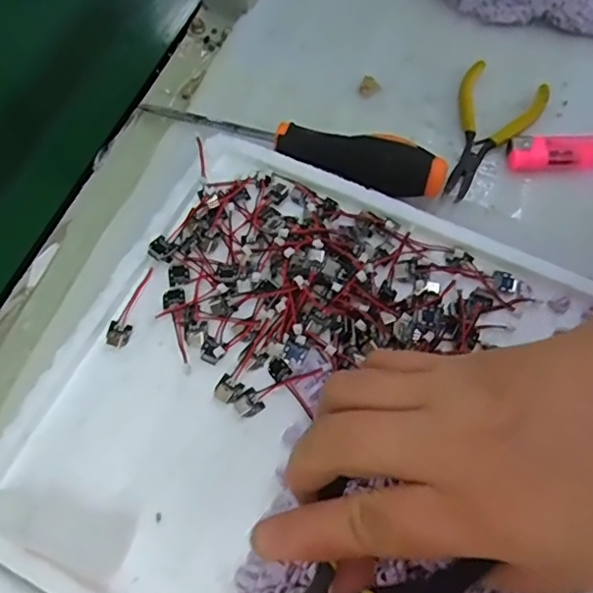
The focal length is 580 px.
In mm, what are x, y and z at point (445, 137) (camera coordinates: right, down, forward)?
(96, -102, 371)

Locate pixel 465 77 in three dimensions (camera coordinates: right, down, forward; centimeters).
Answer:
(11.4, -14.7, 38.6)

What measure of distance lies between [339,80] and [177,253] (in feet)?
0.57

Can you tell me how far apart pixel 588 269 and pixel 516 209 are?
5.4 cm

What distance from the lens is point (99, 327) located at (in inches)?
11.98

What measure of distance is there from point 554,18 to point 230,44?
0.744ft

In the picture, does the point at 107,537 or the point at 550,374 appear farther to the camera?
the point at 107,537

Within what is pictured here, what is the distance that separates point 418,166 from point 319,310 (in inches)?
4.15

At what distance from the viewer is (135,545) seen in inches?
10.49

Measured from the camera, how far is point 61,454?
279 mm

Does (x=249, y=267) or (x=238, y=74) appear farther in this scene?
(x=238, y=74)

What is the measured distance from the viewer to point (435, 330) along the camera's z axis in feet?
0.98

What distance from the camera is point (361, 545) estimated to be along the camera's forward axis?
0.18 m

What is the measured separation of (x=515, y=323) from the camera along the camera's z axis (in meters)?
0.30

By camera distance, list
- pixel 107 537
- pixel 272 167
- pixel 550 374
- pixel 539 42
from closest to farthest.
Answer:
pixel 550 374
pixel 107 537
pixel 272 167
pixel 539 42

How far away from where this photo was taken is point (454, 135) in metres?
0.37

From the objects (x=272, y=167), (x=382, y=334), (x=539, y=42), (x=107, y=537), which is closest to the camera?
(x=107, y=537)

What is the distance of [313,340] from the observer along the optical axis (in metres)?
0.30

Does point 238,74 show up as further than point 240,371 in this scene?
Yes

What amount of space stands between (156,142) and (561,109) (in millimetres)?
267

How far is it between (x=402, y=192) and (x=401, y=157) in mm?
21

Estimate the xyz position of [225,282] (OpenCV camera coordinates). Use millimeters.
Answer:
(-38, -8, 309)

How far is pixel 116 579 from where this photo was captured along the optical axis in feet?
0.85
